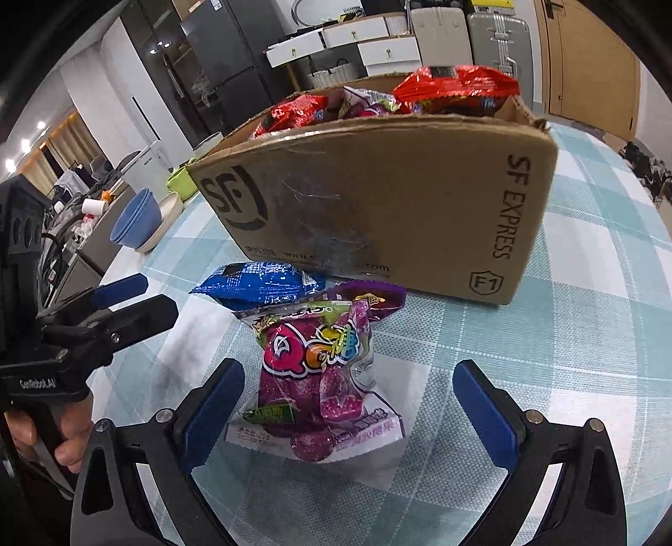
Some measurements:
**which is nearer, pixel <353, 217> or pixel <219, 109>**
pixel <353, 217>

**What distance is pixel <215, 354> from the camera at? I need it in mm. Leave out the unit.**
207

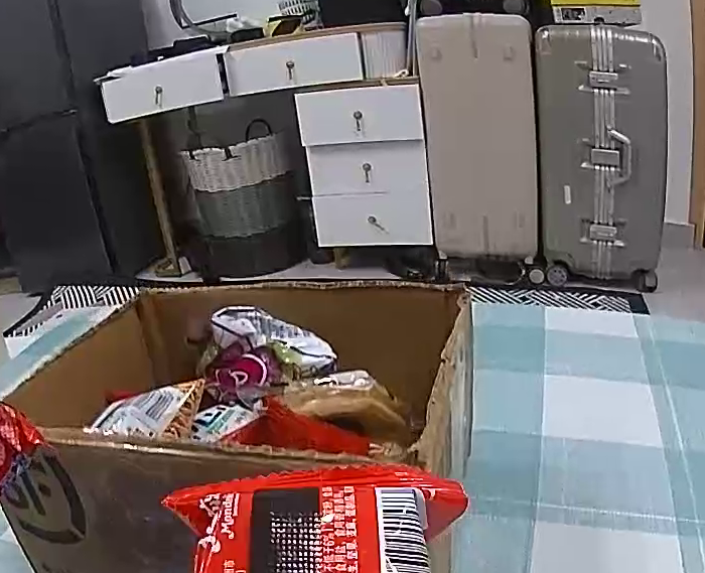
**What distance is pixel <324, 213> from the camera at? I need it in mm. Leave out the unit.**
2134

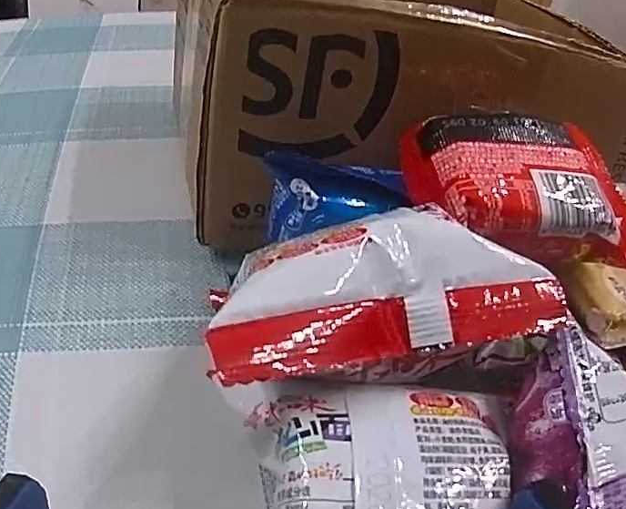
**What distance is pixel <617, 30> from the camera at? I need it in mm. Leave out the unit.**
2479

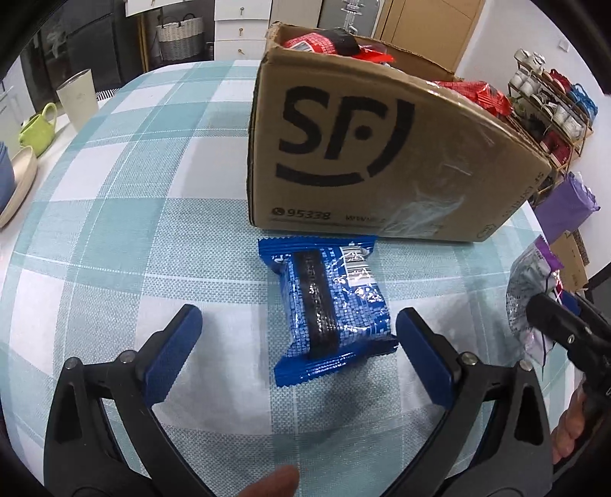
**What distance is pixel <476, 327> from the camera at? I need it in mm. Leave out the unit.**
130

